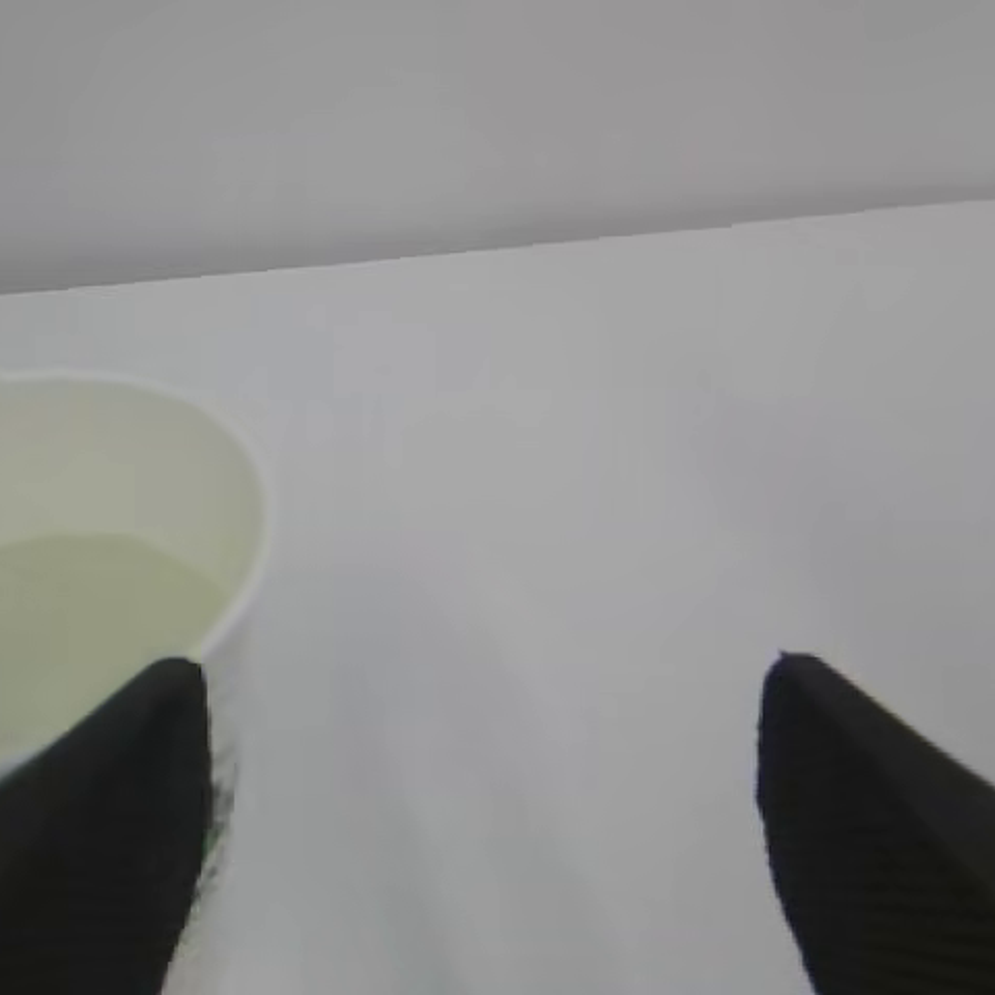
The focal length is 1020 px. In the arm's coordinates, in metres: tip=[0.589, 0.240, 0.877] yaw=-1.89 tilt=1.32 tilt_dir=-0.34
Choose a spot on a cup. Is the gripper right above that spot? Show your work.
Cup: pixel (1, 593)
Spot straight below the gripper: below the image
Offset right in the image ≈ -0.086 m
Offset up in the image ≈ 0.062 m
Image right, in the arm's axes = (cos(yaw), sin(yaw)) = (cos(-1.89), sin(-1.89)) = (-0.314, -0.949)
Image up, in the arm's axes = (-sin(yaw), cos(yaw)) = (0.949, -0.314)
Move = offset right * image right + offset up * image up = -0.086 * (-0.314, -0.949) + 0.062 * (0.949, -0.314) = (0.086, 0.062) m
Goal = tip + move = (0.589, 0.240) + (0.086, 0.062) = (0.675, 0.302) m
Distance to move = sqrt(0.086^2 + 0.062^2) = 0.106 m
Lined up (within 0.02 m)? 0.106 >= 0.02, so no
